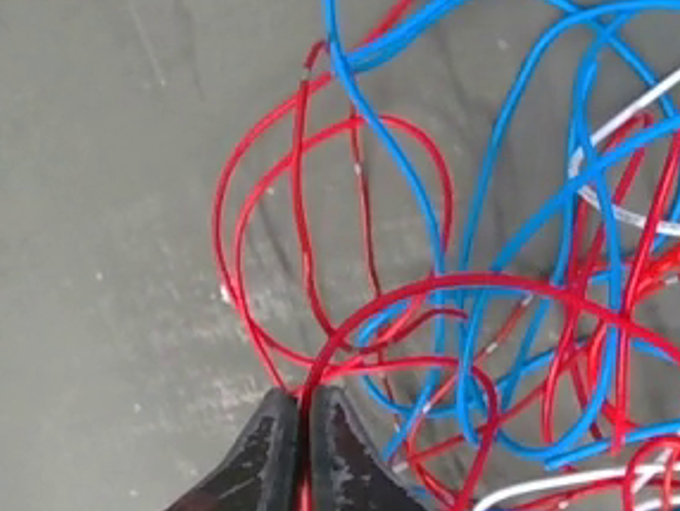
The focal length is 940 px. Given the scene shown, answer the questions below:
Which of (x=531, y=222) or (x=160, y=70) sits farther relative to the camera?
(x=160, y=70)

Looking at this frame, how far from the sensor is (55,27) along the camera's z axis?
0.781ft

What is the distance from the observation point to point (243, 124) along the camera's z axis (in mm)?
227

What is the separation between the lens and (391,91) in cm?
21.3

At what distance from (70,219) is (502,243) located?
0.116 meters

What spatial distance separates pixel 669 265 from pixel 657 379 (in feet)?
0.097

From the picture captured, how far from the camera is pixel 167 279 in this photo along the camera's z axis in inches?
9.65

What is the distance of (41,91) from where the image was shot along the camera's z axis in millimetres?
244

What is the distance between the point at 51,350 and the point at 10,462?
43mm

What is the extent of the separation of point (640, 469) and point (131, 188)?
0.466 feet

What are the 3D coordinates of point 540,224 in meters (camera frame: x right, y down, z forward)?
(0.045, -0.007, 0.208)

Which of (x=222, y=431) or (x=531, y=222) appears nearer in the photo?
(x=531, y=222)

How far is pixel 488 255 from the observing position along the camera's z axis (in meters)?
0.215

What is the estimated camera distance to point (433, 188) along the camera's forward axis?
0.707 ft

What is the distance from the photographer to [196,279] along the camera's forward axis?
24.2 centimetres

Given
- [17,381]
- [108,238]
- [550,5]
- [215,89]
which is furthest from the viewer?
[17,381]

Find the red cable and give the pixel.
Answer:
(227, 236)

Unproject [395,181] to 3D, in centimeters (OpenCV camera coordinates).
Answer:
(1.3, -1.7, 21.8)
